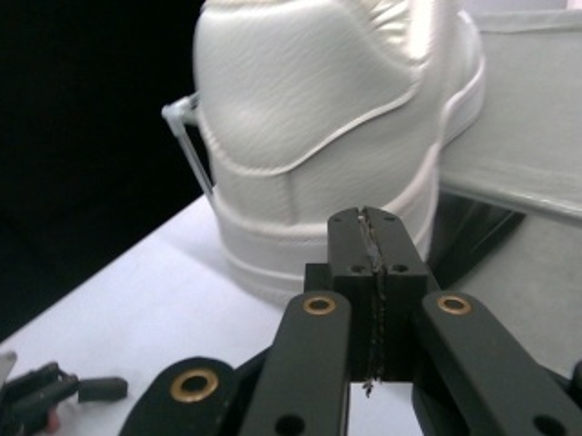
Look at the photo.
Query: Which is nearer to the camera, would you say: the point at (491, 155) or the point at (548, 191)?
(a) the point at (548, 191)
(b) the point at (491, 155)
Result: a
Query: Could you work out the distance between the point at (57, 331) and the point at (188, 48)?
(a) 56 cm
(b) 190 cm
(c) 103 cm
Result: c
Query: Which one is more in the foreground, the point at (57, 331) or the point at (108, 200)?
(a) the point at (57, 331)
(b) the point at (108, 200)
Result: a
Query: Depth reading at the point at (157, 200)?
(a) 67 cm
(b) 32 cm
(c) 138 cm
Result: c
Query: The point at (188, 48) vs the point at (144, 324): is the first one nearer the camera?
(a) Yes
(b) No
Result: b
